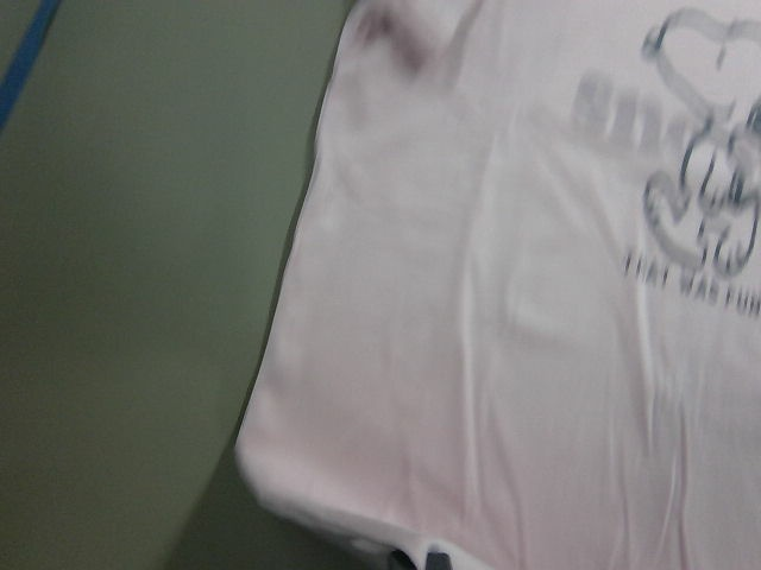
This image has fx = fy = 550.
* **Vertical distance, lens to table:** 11.6 inches
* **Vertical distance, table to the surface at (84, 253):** 0.0 inches
